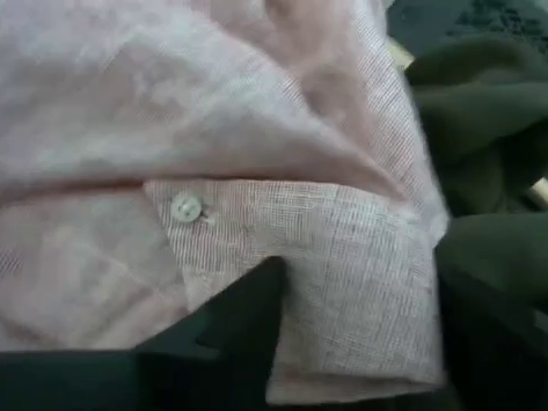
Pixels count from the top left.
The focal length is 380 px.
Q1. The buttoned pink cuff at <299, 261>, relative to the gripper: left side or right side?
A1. left

